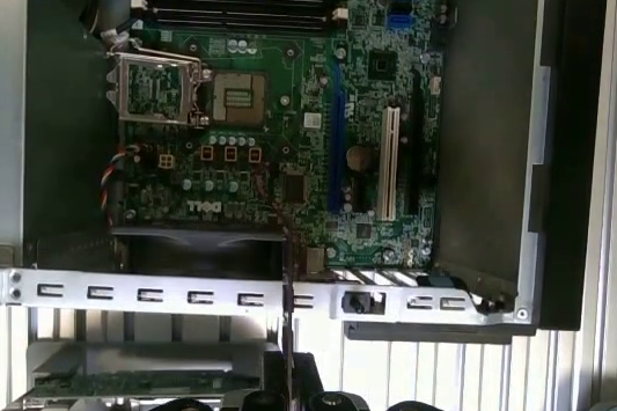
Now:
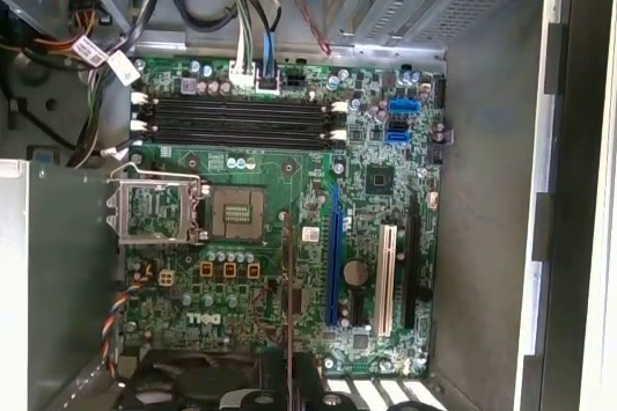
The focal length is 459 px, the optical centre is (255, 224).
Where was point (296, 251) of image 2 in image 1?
[298, 138]
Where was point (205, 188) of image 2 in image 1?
[206, 72]
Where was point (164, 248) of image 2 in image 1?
[165, 133]
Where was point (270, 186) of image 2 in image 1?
[271, 71]
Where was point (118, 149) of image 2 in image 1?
[118, 31]
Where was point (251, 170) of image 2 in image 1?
[253, 55]
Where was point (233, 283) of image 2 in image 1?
[234, 169]
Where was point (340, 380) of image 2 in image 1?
[344, 270]
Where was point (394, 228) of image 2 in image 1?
[397, 110]
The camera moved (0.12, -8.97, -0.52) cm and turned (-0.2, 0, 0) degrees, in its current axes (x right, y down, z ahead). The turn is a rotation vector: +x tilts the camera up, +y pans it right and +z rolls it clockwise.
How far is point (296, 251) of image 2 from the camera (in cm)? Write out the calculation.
Match in image 1: (298, 138)
Lens distortion: small
With the camera's turn undone = (298, 138) rotated by (0.2, 0, 0) degrees = (298, 136)
Parallax in y = 136 - 251 = -115 px
Pixels from centre = 136 - 224 = -88 px
Depth = (focal length × move down - pixels from centre × move ahead) / parallax = (459 × (-8.97) - (-88) × (-0.52)) / (-115) = (-4117.23 - 45.76) / (-115) = -4162.99 / (-115) = 36.2 cm
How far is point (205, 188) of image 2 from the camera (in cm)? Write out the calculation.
Match in image 1: (206, 72)
Lens distortion: small
With the camera's turn undone = (206, 72) rotated by (0.2, 0, 0) degrees = (206, 70)
Parallax in y = 70 - 188 = -118 px
Pixels from centre = 70 - 224 = -154 px
Depth = (focal length × move down - pixels from centre × move ahead) / parallax = (459 × (-8.97) - (-154) × (-0.52)) / (-118) = (-4117.23 - 80.08) / (-118) = -4197.31 / (-118) = 35.6 cm
